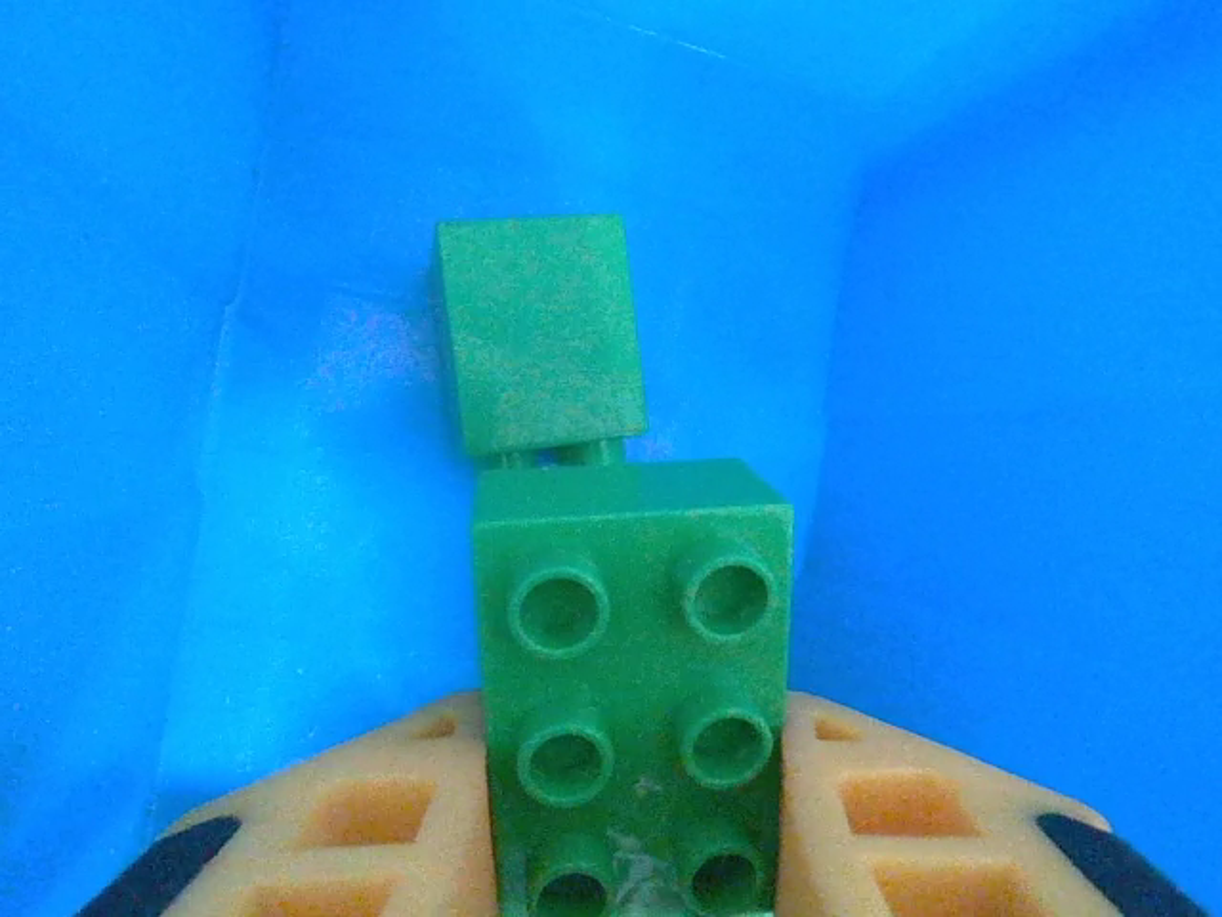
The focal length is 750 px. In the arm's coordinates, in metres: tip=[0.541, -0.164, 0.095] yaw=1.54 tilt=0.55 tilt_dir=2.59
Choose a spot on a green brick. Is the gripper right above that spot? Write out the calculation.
Green brick: at (634, 652)
Going straight down, the gripper lands at: (630, 741)
Gap right in the image ~ -0.005 m
Gap up in the image ~ 0.016 m
Image right, in the arm's axes = (cos(yaw), sin(yaw)) = (cos(1.54), sin(1.54)) = (0.031, 1.000)
Image up, in the arm's axes = (-sin(yaw), cos(yaw)) = (-1.000, 0.031)
Move = gap right * image right + gap up * image up = -0.005 * (0.031, 1.000) + 0.016 * (-1.000, 0.031) = (-0.016, -0.005) m
Goal = tip + move = (0.541, -0.164) + (-0.016, -0.005) = (0.525, -0.169) m
Distance to move = sqrt((-0.016)**2 + (-0.005)**2) = 0.017 m
Lined up (within 0.02 m)? 0.017 < 0.02, so yes
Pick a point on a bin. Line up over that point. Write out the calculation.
Bin: at (993, 383)
Going straight down, the gripper lands at: (630, 741)
Gap right in the image ~ 0.067 m
Gap up in the image ~ 0.048 m
Image right, in the arm's axes = (cos(yaw), sin(yaw)) = (cos(1.54), sin(1.54)) = (0.031, 1.000)
Image up, in the arm's axes = (-sin(yaw), cos(yaw)) = (-1.000, 0.031)
Move = gap right * image right + gap up * image up = 0.067 * (0.031, 1.000) + 0.048 * (-1.000, 0.031) = (-0.046, 0.068) m
Goal = tip + move = (0.541, -0.164) + (-0.046, 0.068) = (0.495, -0.096) m
Distance to move = sqrt((-0.046)**2 + 0.068**2) = 0.082 m
Lined up before the move (within 0.02 m)? 0.082 >= 0.02, so no
